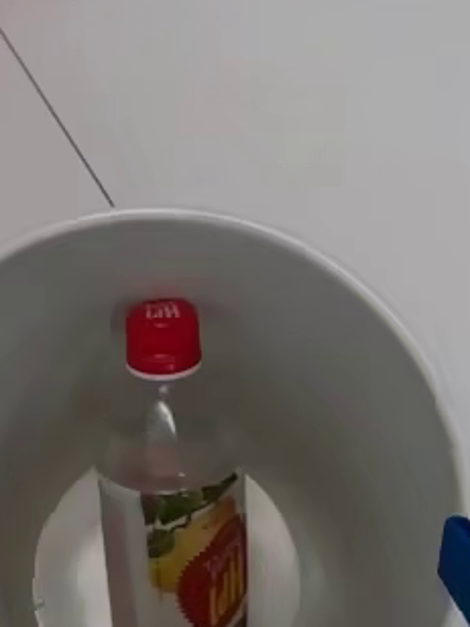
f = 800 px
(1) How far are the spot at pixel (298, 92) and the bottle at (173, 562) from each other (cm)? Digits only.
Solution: 39.1
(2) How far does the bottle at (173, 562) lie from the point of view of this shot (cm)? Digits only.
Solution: 34.3
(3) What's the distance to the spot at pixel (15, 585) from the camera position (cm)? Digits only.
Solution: 40.7
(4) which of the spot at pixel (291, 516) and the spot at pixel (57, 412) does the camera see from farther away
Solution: spot at pixel (291, 516)
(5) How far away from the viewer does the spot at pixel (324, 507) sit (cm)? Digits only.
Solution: 41.5
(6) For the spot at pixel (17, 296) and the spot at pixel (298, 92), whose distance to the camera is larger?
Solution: spot at pixel (298, 92)
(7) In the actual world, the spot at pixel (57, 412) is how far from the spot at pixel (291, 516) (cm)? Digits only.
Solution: 14.9
